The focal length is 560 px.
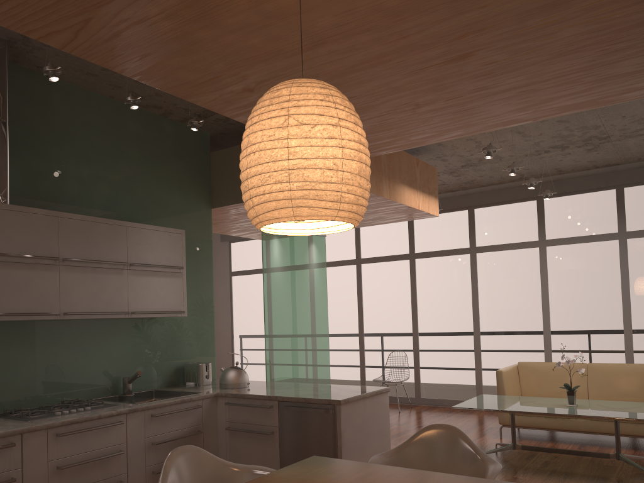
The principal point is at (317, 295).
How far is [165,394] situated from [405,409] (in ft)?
16.0

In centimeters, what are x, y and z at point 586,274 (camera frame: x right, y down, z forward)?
(372, -29, 768)

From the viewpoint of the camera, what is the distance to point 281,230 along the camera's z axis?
1896 millimetres

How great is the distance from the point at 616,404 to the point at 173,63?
4851 mm

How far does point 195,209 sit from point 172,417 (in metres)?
2.17

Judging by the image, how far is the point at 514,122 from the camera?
3867 millimetres

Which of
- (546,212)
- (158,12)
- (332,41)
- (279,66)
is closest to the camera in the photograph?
(158,12)

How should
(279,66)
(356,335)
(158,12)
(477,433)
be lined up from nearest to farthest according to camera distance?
(158,12), (279,66), (477,433), (356,335)

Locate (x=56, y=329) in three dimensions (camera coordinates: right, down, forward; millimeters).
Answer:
(-1974, 260, 4188)

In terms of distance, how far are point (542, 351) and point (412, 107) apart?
5.57 meters

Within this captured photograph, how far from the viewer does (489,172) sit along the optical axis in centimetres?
765

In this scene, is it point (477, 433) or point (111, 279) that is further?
point (477, 433)

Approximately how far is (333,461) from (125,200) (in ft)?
10.5

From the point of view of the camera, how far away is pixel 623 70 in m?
3.08

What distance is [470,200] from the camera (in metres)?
8.58

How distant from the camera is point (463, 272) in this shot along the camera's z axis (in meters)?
8.67

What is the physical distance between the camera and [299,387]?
467 cm

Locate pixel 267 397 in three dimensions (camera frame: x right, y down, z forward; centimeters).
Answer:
(-39, 78, 425)

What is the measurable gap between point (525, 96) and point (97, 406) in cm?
352

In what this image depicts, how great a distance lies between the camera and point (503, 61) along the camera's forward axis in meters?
2.93

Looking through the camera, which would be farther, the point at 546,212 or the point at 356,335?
the point at 356,335

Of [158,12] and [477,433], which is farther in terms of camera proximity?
[477,433]

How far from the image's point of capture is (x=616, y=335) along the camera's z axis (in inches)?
294
